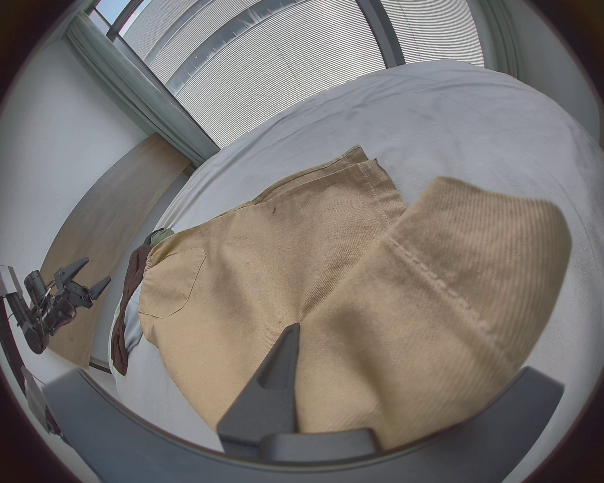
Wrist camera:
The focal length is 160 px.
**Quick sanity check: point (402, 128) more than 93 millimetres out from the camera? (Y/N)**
Y

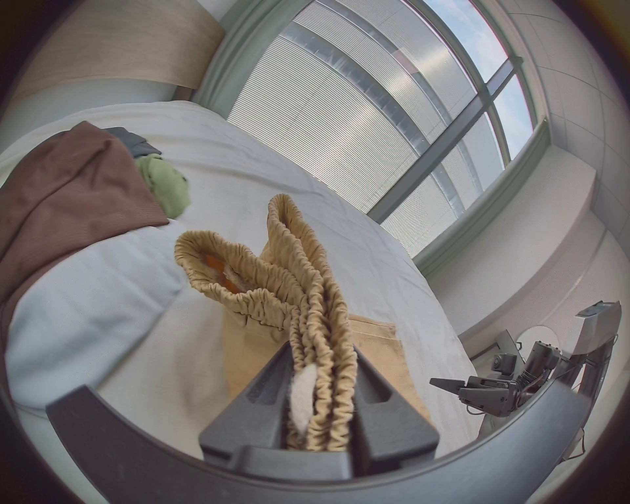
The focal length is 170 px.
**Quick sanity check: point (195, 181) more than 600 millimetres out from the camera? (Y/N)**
N

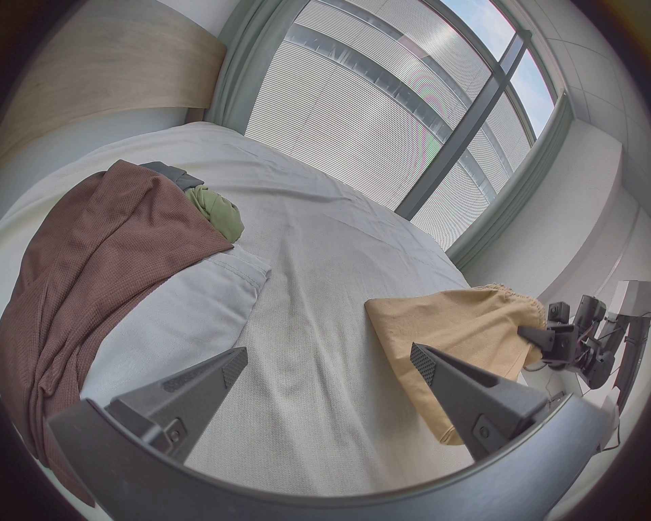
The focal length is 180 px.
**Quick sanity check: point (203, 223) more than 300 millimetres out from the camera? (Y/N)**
N

